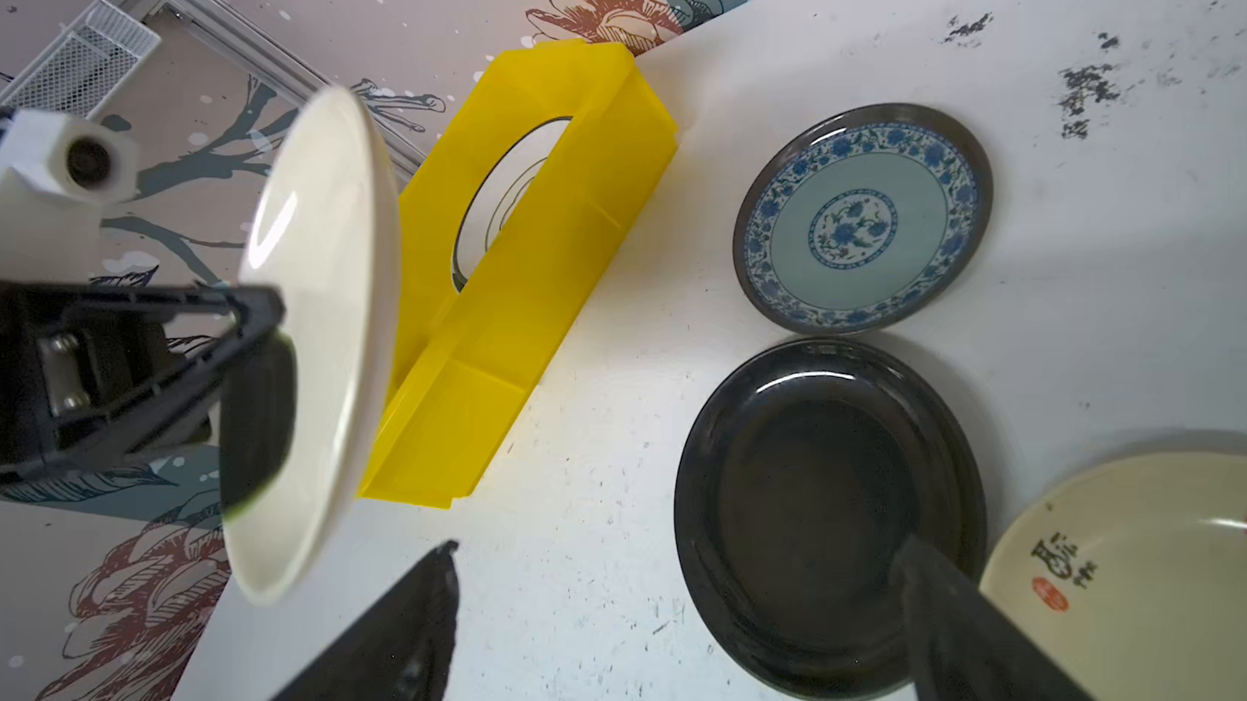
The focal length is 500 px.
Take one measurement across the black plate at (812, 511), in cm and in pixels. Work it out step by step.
Real span ≈ 15.0 cm
Opposite edges: (733, 659), (914, 371)
Apparent span = √((914 − 733)² + (659 − 371)²) = 340 px
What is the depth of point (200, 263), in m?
0.638
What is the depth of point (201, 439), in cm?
22.3
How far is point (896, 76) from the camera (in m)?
0.349
